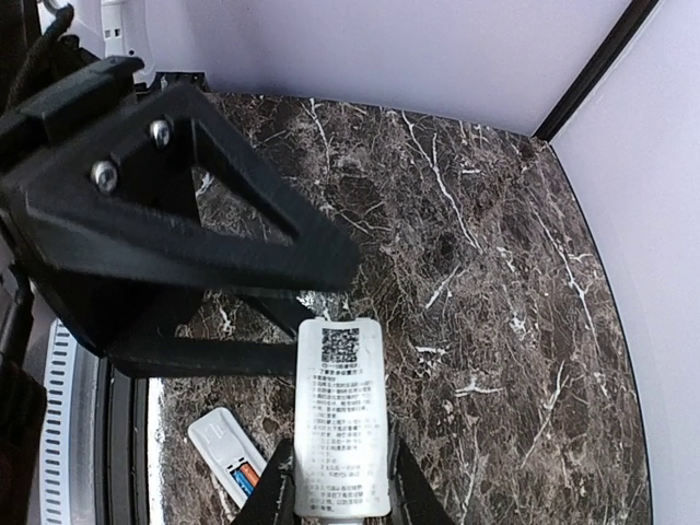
Query: Give me the range from the camera to the flat white panel at (x=341, y=421). [millimeters]
Result: 90 millimetres.
Query: Depth of the point at (x=186, y=38) from the viewer? [millimeters]
Result: 494 millimetres.
Query: Which is the more distant of the point at (x=588, y=248) and the point at (x=141, y=491)?
Result: The point at (x=588, y=248).
Query: I'd like the distance from the camera to the point at (x=557, y=283). [millimeters]
Result: 519 millimetres.
Query: Depth of the point at (x=282, y=158) from the viewer? [millimeters]
Result: 511 millimetres.
Query: how far is it the point at (x=141, y=491) to the flat white panel at (x=341, y=421)
[millimeters]
Result: 335 millimetres.
